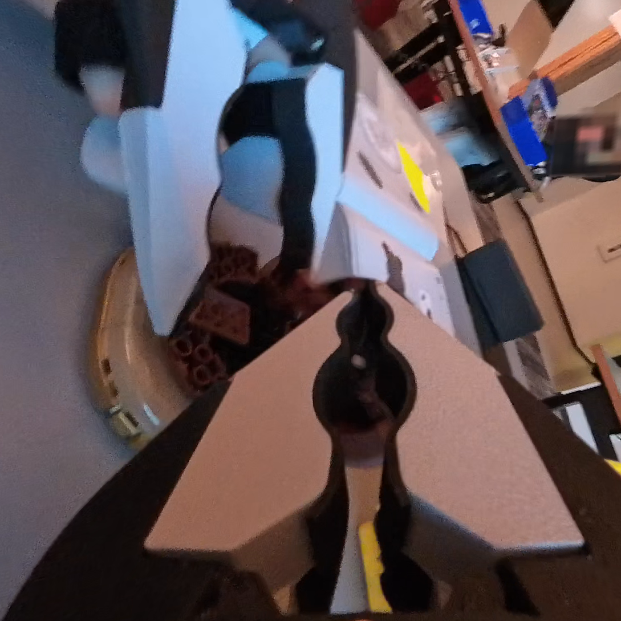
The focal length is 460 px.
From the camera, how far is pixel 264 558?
0.215 ft

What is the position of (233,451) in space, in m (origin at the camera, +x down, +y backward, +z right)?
(0.025, -0.081, -0.012)

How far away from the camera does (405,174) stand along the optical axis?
20.61 inches

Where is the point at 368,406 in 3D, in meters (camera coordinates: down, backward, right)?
(0.034, -0.154, 0.021)

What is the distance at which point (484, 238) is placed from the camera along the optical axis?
4322 mm

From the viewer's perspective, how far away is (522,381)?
1.963 ft

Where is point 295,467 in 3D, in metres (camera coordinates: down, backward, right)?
(0.027, -0.076, -0.002)

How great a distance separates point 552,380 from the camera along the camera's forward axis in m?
4.351

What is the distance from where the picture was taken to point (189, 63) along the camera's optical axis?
0.133 m

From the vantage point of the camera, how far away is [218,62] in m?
0.141

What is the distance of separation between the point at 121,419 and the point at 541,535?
0.426 feet

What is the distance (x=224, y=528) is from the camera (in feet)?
0.222

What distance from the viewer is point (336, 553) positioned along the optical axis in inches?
8.09
